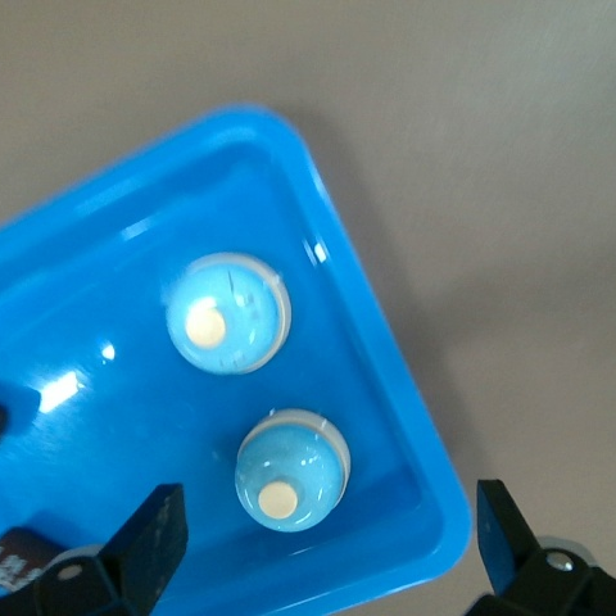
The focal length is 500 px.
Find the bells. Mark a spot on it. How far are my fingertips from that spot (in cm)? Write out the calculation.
Where the fingertips would meet: at (331, 490), depth ~ 16.4 cm
Bells: at (226, 313), depth ~ 24.3 cm
Ahead = object depth - fingertip depth = 24.3 - 16.4 = 7.9 cm
Right of the fingertips ~ -5.6 cm
Down from the fingertips ~ -5.8 cm
Straight-line distance = sqrt(ahead**2 + right**2 + down**2) = sqrt(7.9**2 + (-5.6)**2 + (-5.8)**2) = 11.3 cm
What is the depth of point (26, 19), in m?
0.268
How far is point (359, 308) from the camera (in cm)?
24.5
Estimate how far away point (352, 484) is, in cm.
29.4
